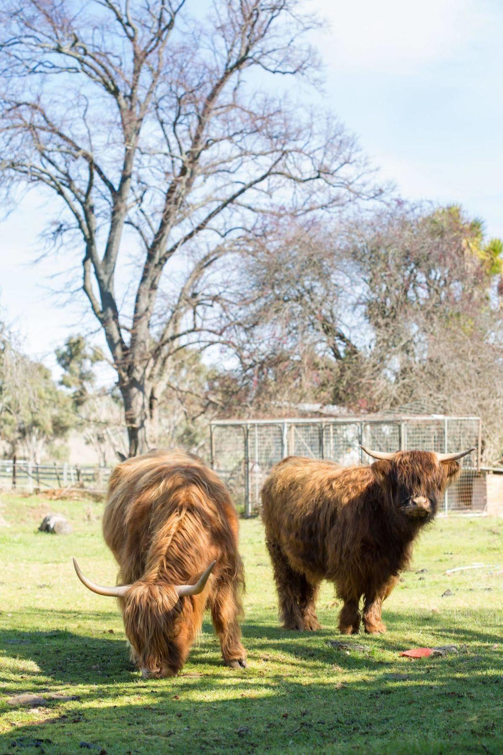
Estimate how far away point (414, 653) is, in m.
6.512
